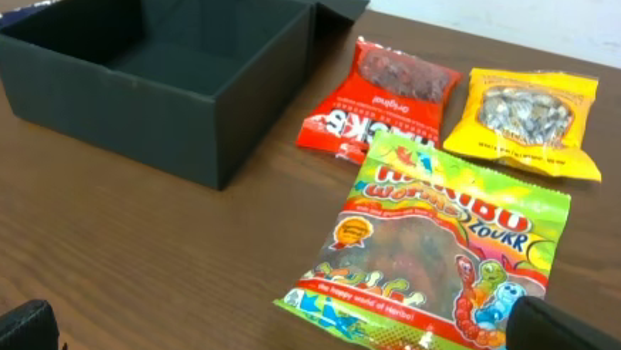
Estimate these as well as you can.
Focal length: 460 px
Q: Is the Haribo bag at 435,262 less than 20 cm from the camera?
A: No.
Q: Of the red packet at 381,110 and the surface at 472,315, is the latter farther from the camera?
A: No.
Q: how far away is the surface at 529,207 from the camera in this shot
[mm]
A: Maybe 330 mm.
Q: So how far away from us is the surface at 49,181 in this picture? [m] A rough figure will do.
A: Its depth is about 0.32 m.
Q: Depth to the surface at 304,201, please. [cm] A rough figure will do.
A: Roughly 34 cm.
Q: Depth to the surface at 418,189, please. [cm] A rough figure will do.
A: I'd estimate 33 cm.
